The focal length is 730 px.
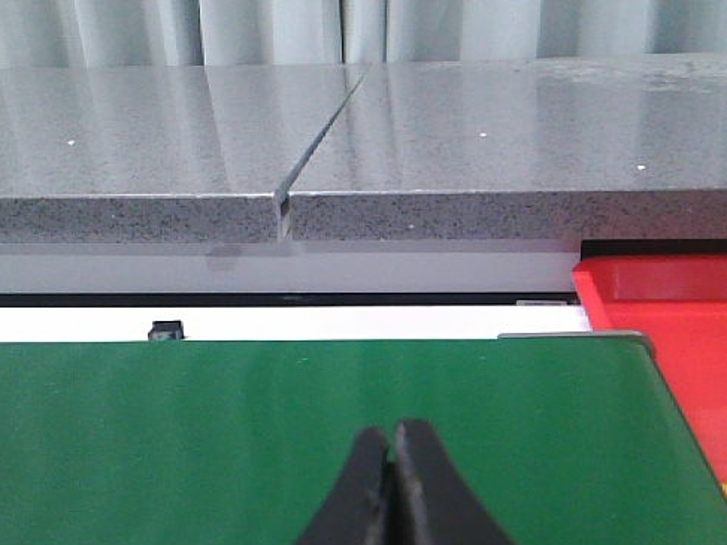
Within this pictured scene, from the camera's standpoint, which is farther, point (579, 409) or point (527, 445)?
point (579, 409)

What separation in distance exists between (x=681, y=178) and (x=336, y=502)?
50.0 centimetres

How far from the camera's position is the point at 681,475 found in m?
0.279

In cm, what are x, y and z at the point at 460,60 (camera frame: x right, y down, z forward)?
(14.2, -31.1, 108.0)

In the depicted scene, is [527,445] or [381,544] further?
[527,445]

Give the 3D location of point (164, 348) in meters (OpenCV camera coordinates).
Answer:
(-0.104, 0.040, 0.389)

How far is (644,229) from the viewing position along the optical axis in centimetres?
51.7

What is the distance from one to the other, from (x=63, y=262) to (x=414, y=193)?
0.284 m

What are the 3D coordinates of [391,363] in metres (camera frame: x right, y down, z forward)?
(0.014, 0.045, 0.364)

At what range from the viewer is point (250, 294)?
0.593 metres

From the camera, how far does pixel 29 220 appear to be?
56.4 cm

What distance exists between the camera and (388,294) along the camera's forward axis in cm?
58.0

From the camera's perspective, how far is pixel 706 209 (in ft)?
1.658

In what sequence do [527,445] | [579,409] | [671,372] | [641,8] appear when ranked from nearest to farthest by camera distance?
[527,445], [579,409], [671,372], [641,8]

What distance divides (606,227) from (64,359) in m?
0.361

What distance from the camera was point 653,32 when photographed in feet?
3.522

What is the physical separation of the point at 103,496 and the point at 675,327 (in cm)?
39.4

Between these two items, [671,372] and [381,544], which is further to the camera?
[671,372]

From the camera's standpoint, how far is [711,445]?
397 mm

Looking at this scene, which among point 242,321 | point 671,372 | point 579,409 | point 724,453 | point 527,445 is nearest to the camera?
point 527,445

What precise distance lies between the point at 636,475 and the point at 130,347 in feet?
0.843

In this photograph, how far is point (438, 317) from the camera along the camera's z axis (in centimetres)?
55.4

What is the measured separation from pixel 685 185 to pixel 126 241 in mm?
408
